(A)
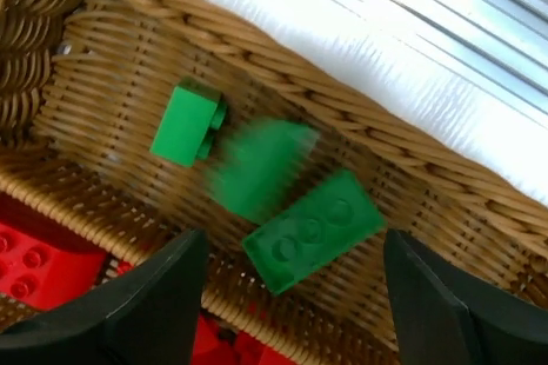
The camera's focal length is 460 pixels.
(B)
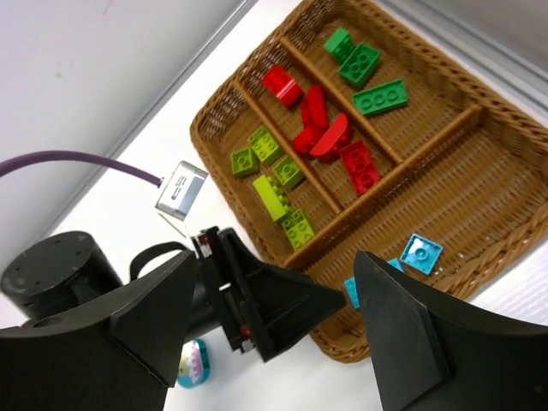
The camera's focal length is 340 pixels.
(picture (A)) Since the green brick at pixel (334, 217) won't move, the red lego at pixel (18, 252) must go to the right in the image to meet it.
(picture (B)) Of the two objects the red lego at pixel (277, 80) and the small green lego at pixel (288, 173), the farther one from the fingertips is the red lego.
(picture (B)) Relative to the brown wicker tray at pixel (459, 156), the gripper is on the left.
